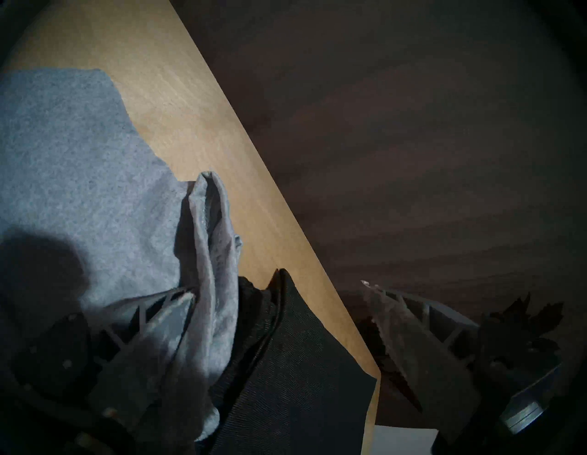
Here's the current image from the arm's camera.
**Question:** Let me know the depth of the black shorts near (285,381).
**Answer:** about 0.192 metres

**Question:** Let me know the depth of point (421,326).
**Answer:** about 0.070 metres

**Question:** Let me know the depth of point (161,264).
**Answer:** about 0.121 metres

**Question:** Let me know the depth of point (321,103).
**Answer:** about 0.664 metres

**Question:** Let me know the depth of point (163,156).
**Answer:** about 0.153 metres

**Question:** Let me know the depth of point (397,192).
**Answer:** about 0.771 metres

